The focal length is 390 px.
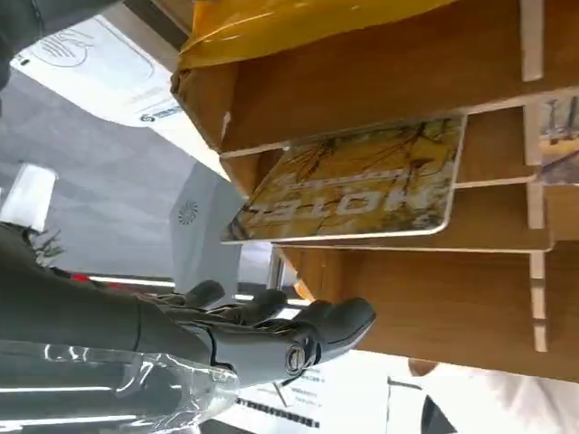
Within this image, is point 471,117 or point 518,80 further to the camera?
point 471,117

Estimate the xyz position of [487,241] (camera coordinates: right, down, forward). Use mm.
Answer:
(64, 8, 132)

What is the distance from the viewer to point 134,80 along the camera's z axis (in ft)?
0.64

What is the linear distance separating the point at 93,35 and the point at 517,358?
23.5 cm

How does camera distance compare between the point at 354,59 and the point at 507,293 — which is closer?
the point at 354,59

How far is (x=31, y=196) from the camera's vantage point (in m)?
2.52

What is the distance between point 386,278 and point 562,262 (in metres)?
0.08

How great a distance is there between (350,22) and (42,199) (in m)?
3.03

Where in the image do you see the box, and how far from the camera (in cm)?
[414, 272], 21.4 cm

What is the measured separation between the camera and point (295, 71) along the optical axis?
0.14 meters

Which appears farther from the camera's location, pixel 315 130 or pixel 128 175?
pixel 128 175

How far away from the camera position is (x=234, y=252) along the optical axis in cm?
138.3

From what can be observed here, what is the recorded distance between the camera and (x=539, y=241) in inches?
4.92

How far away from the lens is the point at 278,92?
13.8cm

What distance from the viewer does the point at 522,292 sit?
0.614ft

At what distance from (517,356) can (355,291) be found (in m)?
0.08

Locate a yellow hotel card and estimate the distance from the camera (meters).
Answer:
(351, 180), 0.097 meters

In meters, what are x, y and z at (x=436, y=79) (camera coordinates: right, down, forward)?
(0.039, -0.037, 0.108)

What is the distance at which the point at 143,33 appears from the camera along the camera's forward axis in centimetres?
17.1
